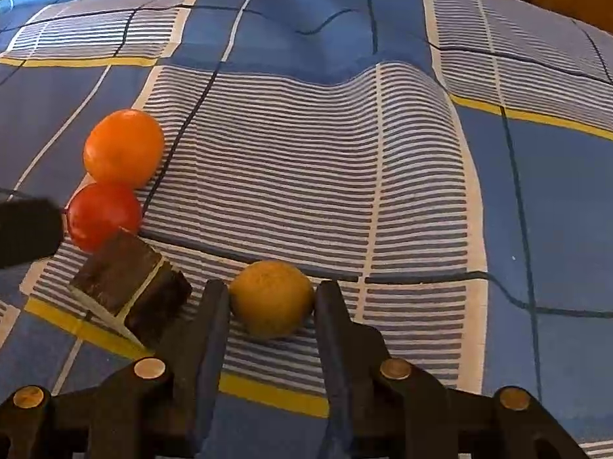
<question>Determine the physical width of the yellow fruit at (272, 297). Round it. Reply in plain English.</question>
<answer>In reality, the yellow fruit at (272, 297) is 1 inch wide.</answer>
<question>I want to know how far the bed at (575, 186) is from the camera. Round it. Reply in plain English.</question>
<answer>Relative to the camera, the bed sits at a depth of 6 inches.</answer>
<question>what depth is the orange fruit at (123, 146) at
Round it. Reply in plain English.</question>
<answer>From the viewpoint of this photo, the orange fruit at (123, 146) is 6 inches away.</answer>
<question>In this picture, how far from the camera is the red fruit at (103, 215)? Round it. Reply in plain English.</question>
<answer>The z-distance from the camera to the red fruit at (103, 215) is 6 inches.</answer>
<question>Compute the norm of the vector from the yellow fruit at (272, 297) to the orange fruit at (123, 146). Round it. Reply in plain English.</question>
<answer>A straight line from the yellow fruit at (272, 297) to the orange fruit at (123, 146) would be 3 inches long.</answer>
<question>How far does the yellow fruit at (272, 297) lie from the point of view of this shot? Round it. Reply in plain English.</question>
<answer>The yellow fruit at (272, 297) lies at roughly 5 inches from the camera.</answer>
